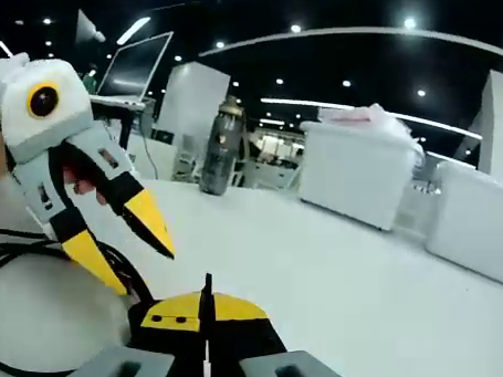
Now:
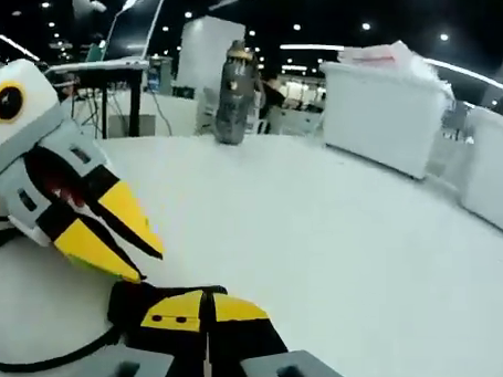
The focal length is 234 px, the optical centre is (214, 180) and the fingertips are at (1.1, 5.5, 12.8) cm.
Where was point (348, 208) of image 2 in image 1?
[323, 253]
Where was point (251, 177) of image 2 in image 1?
[236, 224]
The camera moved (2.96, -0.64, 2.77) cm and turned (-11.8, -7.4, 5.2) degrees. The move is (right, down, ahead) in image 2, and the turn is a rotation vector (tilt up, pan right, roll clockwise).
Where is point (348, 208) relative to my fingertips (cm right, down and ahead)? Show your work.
Same point in image 1: (323, 253)
Lens distortion: too large to triangulate
Estimated depth ≈ 27.0 cm
Right of the camera ≈ 17.7 cm
Down from the camera ≈ 3.6 cm
From the fingertips = (right, down, depth) - fingertips = (17.7, 3.6, 27.0) - (1.1, 5.5, 12.8) = (16.6, -1.9, 14.2) cm
Would the fingertips close on that exact spot? no
